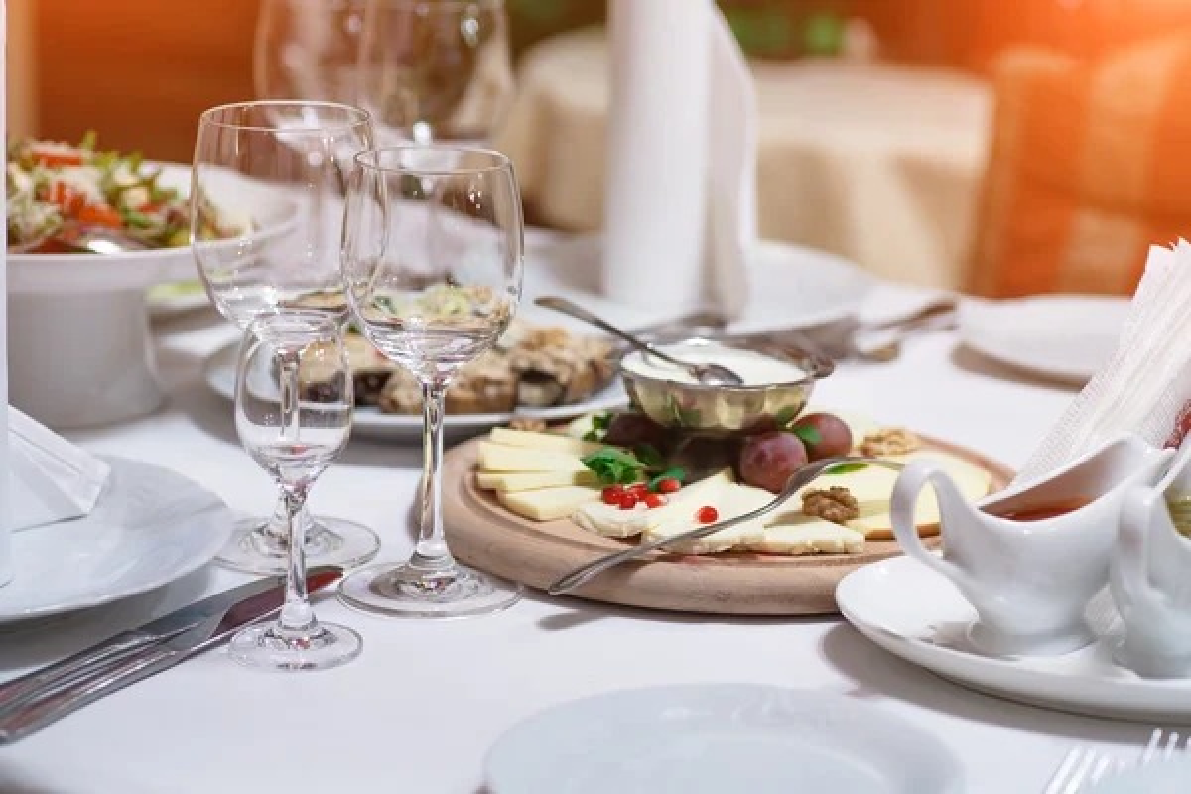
Query: Depth to the silver spoon at (709, 529), please.
(1) 52.7cm (2) 24.1cm (3) 115.5cm (4) 253.1cm
Result: 3
Query: Looking from the camera, how much further away is point (622, 155) than the white plate at (411, 423)?
(1) 78.1cm (2) 171.8cm (3) 16.1cm (4) 35.5cm
Result: 4
Query: I need to know: is the empty wine glass at (278, 261) over 200cm from the camera?
(1) Yes (2) No
Result: 2
Query: How far into the scene is the cheese platter, counting from the camera?
(1) 120.2cm (2) 58.5cm (3) 247.0cm (4) 507.9cm
Result: 1
Query: Estimate the distance between the camera and the white gravy boat at (1027, 546).
(1) 60.2cm (2) 34.9cm (3) 103.7cm (4) 20.3cm
Result: 3
